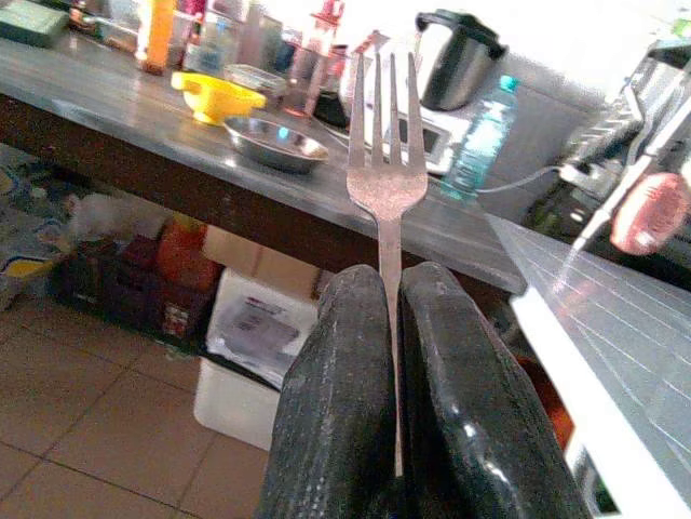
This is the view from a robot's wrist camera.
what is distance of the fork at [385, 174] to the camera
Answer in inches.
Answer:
It's roughly 5.0 inches from the lens.
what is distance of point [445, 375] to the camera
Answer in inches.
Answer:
It's roughly 2.4 inches from the lens.
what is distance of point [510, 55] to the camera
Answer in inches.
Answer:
It's roughly 42.9 inches from the lens.
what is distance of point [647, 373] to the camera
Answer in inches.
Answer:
It's roughly 16.7 inches from the lens.
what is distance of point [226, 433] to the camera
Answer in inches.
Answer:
It's roughly 41.0 inches from the lens.
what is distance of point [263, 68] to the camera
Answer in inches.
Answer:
It's roughly 44.3 inches from the lens.
